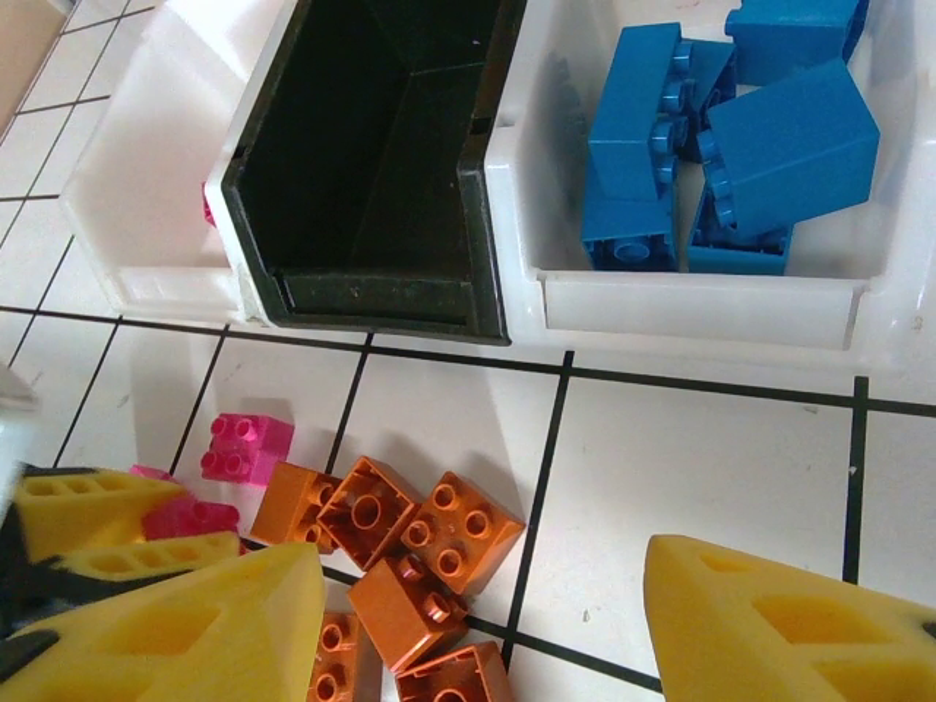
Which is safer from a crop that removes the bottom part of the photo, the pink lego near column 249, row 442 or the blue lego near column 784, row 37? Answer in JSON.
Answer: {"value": "the blue lego"}
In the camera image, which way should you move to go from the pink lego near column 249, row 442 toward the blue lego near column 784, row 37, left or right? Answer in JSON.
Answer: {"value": "right"}
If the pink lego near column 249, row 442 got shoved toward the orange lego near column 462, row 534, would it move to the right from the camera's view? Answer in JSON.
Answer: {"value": "yes"}
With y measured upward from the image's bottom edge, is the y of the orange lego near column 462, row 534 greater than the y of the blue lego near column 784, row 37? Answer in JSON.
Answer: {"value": "no"}
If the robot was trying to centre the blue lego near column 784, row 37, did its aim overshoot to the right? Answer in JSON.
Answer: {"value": "no"}
